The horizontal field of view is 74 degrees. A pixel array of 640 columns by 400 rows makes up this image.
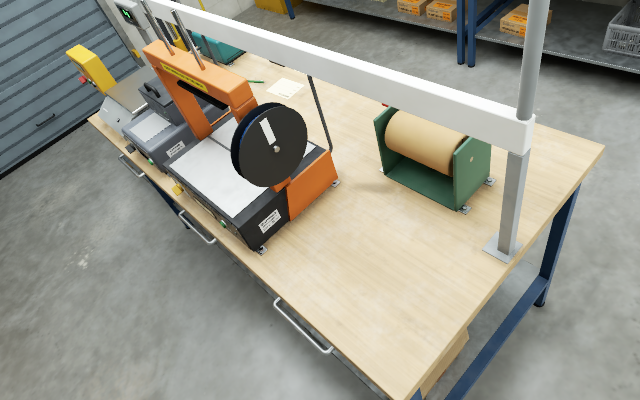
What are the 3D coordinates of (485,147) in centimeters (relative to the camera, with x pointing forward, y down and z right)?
(108.2, -13.5, 42.5)

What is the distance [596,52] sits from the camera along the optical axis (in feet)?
7.889

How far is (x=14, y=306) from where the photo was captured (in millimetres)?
2596

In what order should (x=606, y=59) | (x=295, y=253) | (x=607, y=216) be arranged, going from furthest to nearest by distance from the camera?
(x=606, y=59)
(x=607, y=216)
(x=295, y=253)

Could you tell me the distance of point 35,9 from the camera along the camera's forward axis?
329.4 centimetres

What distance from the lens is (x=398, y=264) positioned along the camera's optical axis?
3.562 ft

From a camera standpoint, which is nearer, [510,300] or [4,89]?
[510,300]

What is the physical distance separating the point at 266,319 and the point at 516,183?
5.120 ft

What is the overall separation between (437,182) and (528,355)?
3.181 ft

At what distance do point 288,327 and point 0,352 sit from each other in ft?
5.615

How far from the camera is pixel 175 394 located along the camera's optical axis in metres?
1.968

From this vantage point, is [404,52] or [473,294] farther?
[404,52]

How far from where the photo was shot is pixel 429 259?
1073mm

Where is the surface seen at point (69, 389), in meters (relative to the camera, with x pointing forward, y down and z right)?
(2.125, 0.955, -1.262)

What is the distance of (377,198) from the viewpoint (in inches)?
49.03

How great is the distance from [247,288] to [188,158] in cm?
105.8

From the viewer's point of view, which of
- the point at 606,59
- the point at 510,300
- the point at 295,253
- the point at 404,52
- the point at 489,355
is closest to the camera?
the point at 295,253

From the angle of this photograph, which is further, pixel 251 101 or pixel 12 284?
pixel 12 284

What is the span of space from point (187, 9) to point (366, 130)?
2.437 feet

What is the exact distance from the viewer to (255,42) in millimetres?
1227

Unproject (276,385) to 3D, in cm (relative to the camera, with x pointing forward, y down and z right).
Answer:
(187.7, 82.5, -19.4)

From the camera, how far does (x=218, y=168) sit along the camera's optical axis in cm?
131.4

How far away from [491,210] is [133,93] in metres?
1.535
